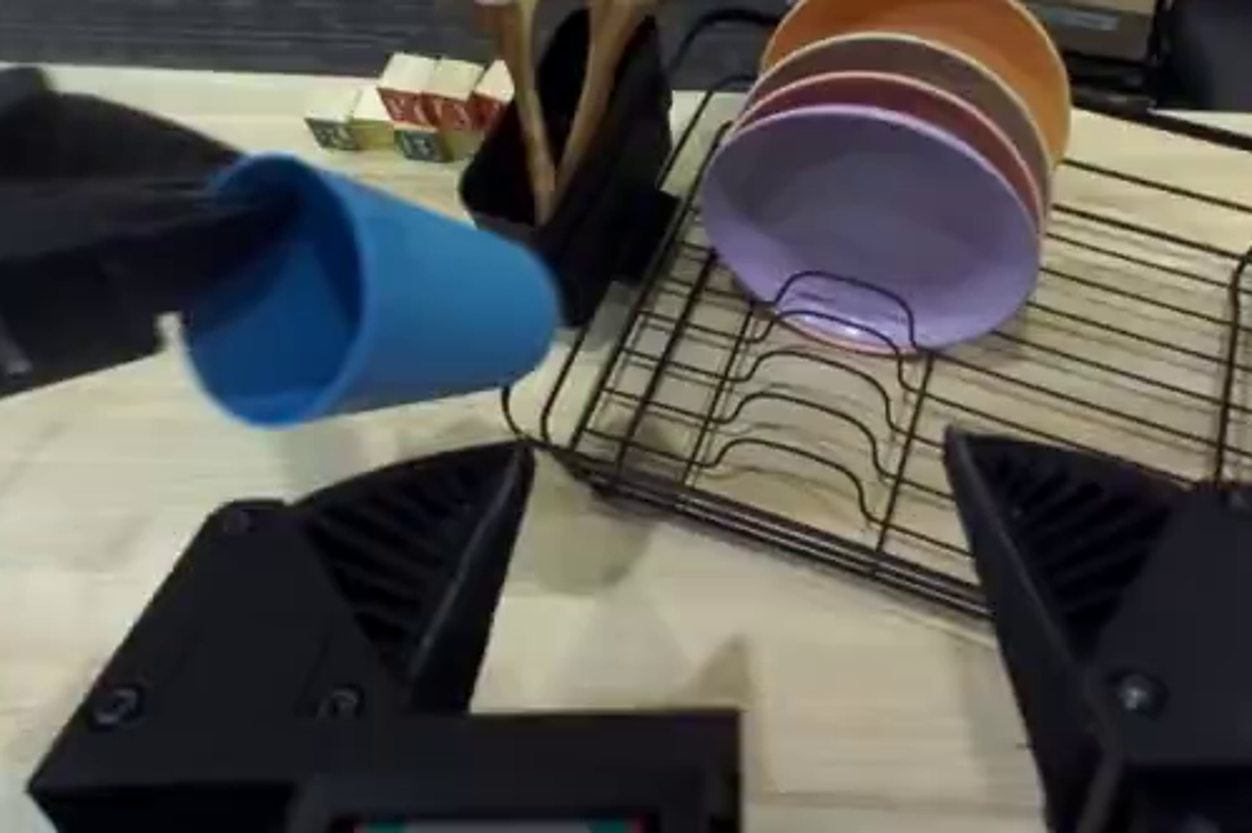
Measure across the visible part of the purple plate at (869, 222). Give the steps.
True size ≈ 17.2 cm
Edge pixels: (706, 228), (1032, 228)
Size in the image = 1032 − 706 = 326 px
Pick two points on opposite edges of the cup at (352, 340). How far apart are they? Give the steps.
True size ≈ 6.3 cm
Edge pixels: (324, 416), (403, 204)
Size in the image = √((403 − 324)² + (416 − 204)²) = 226 px
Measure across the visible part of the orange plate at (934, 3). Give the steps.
True size ≈ 14.5 cm
Edge pixels: (801, 1), (1068, 83)
Size in the image = √((1068 − 801)² + (83 − 1)²) = 279 px
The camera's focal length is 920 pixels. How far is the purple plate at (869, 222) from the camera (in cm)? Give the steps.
Depth = focal length × true size / size in the image = 920 × 17.2 / 326 = 48.5 cm
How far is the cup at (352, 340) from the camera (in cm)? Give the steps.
Depth = focal length × true size / size in the image = 920 × 6.3 / 226 = 25.6 cm
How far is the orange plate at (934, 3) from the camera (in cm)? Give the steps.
Depth = focal length × true size / size in the image = 920 × 14.5 / 279 = 47.8 cm
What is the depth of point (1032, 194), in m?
0.428
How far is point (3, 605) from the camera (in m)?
0.479
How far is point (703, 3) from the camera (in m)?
1.920
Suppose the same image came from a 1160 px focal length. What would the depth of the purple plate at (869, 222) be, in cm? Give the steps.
Depth = focal length × true size / size in the image = 1160 × 17.2 / 326 = 61.2 cm
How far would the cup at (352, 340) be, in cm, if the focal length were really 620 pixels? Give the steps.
Depth = focal length × true size / size in the image = 620 × 6.3 / 226 = 17.3 cm
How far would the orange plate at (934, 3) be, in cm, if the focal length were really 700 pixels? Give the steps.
Depth = focal length × true size / size in the image = 700 × 14.5 / 279 = 36.4 cm
